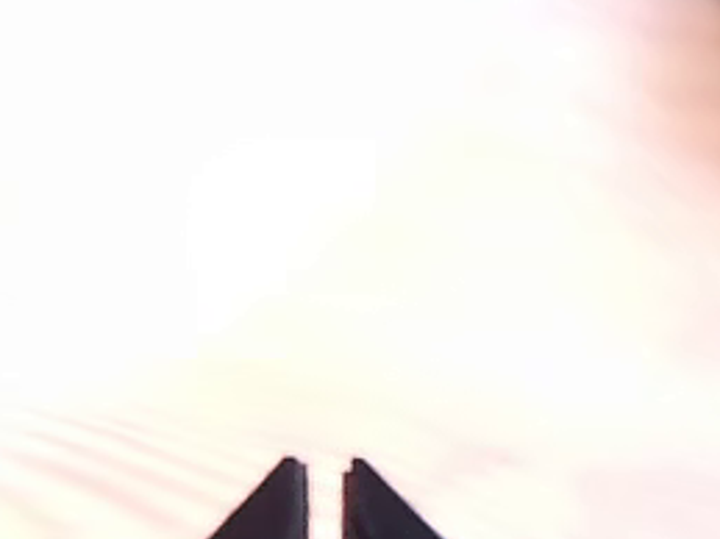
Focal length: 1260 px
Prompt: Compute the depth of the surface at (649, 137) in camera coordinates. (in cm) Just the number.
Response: 34.4

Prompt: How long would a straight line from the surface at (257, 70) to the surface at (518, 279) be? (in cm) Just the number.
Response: 9.2

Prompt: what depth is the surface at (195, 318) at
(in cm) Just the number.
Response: 32.0

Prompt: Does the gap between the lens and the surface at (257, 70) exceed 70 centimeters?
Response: No

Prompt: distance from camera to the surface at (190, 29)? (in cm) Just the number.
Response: 35.1

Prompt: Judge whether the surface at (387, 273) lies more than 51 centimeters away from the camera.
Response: No

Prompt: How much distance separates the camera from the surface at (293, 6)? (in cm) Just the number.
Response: 35.5

